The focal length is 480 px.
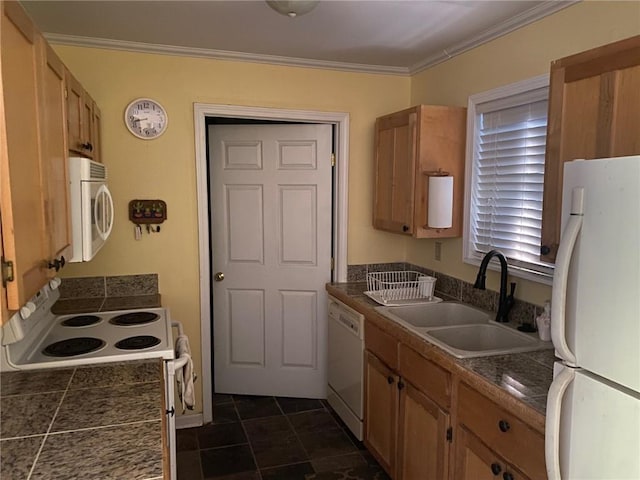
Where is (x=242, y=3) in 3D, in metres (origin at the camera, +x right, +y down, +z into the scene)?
(-0.36, -1.10, 2.22)

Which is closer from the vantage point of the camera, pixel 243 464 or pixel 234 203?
pixel 243 464

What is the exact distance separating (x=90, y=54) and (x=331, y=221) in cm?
187

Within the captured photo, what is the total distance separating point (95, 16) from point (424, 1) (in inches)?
64.7

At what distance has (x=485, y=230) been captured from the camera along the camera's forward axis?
8.98ft

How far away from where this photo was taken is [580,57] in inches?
63.6

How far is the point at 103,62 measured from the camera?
286 cm

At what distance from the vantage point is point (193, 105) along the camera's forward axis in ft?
9.98

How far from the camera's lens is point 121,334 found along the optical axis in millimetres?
2271

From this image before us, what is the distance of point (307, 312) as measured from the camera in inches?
141

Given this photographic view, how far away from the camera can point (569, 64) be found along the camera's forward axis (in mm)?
1659

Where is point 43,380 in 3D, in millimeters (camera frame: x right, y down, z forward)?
(-1016, 516, 1750)

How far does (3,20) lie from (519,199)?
7.40 ft

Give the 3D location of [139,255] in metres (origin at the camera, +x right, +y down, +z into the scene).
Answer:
(-1.15, 0.10, 3.04)

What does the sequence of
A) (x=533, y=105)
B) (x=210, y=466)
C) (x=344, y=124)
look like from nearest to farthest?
(x=533, y=105), (x=210, y=466), (x=344, y=124)

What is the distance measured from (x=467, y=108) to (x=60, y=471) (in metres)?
2.60

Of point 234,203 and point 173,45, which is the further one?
point 234,203

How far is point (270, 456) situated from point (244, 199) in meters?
1.73

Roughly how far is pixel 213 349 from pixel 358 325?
4.44 feet

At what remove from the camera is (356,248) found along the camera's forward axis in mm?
3506

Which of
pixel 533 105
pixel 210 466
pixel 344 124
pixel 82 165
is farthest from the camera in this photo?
pixel 344 124

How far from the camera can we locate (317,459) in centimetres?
285

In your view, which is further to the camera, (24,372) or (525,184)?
(525,184)
